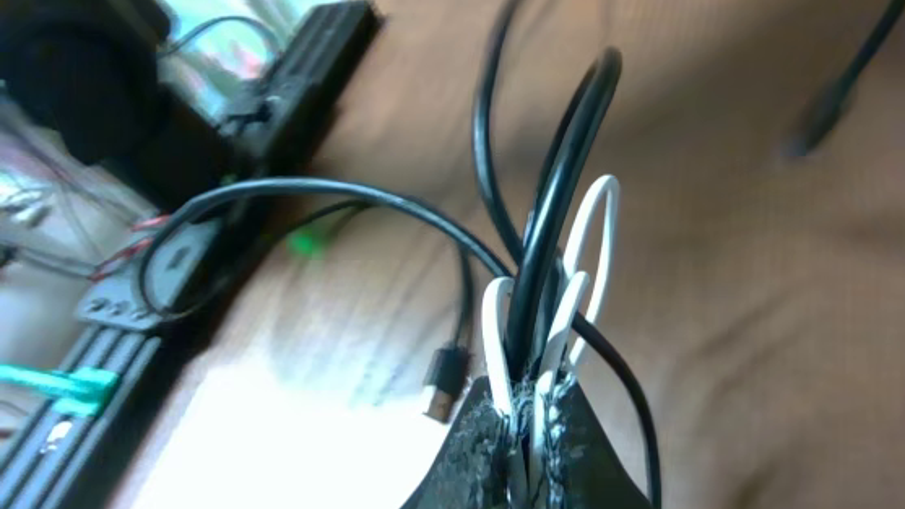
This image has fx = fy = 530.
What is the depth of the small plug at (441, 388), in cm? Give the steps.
Actual span ≈ 3.4 cm
Edge pixels: (430, 417), (458, 346)
Span in the image = √((458 − 430)² + (417 − 346)²) = 76 px
Distance from the camera = focal length × actual span / span in the image = 530 × 3.4 / 76 = 23.7 cm
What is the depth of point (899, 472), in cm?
18.1
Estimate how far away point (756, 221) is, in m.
0.25
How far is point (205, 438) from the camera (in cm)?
26.8
